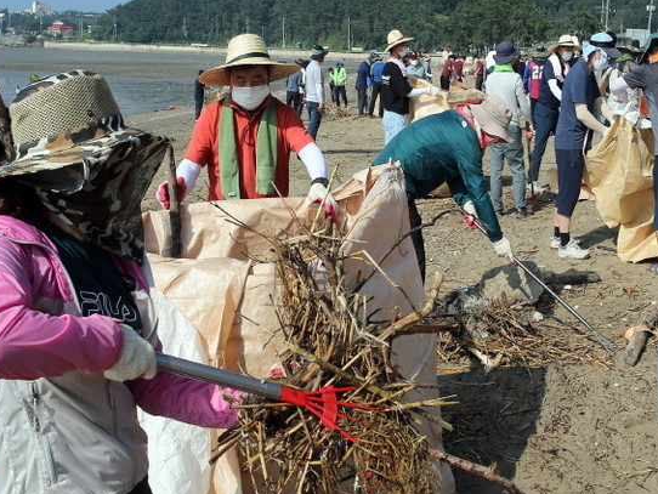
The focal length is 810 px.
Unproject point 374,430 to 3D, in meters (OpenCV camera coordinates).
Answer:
(0.12, 0.49, 2.20)

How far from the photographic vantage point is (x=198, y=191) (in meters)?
9.93

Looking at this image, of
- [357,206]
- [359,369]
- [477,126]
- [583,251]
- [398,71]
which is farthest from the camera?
[398,71]

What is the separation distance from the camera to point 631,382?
451 centimetres

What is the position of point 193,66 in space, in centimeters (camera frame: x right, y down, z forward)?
(-1093, -1468, 6514)

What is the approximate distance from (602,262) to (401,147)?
2.84 m

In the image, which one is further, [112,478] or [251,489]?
[251,489]

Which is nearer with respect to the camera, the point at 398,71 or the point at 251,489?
the point at 251,489

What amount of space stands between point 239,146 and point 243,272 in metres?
1.56

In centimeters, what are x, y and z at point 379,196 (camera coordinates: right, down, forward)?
(21, -21, 328)

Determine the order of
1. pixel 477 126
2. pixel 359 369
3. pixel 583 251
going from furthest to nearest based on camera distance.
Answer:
pixel 583 251
pixel 477 126
pixel 359 369

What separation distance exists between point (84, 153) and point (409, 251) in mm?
1928

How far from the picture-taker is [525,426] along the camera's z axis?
4.14 meters

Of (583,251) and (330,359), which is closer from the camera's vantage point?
(330,359)

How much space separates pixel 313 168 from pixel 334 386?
1.82 metres

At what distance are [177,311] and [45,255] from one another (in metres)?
0.95

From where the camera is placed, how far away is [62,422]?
180 cm

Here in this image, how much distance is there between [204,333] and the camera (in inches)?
105

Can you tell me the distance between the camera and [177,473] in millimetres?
2561

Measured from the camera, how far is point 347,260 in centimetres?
294

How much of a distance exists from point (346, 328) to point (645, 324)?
10.8ft

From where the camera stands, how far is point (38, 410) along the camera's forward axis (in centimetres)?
178

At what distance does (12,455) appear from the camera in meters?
1.82
